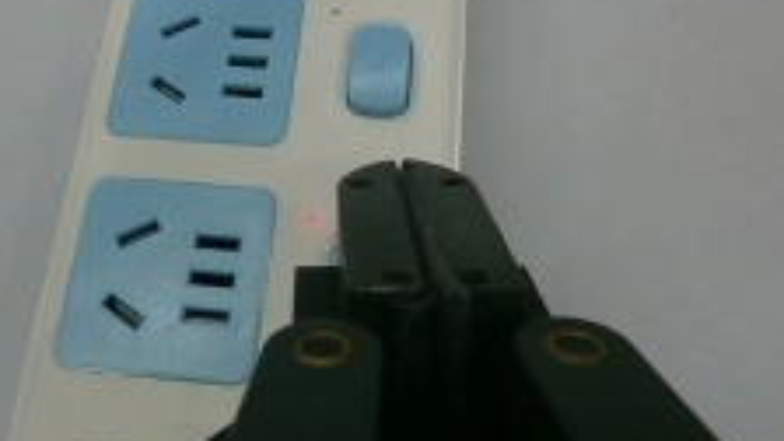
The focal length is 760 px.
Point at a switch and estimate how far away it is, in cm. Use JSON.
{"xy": [379, 82], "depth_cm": 14.0}
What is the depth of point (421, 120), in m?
0.14
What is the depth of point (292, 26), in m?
0.15
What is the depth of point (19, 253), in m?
0.17
